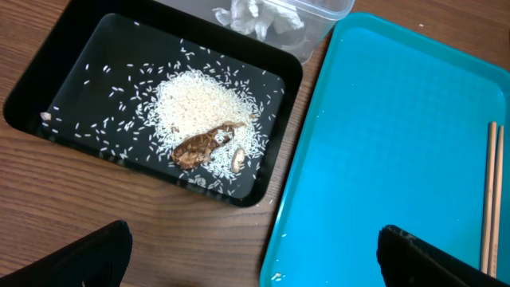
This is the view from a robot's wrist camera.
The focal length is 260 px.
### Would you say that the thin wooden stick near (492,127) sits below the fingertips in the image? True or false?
False

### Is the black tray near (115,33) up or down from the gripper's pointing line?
up

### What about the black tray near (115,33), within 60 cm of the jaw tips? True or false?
True

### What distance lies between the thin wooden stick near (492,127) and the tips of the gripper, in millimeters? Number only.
443

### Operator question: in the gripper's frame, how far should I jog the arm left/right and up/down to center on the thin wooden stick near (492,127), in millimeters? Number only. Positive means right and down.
342, 69

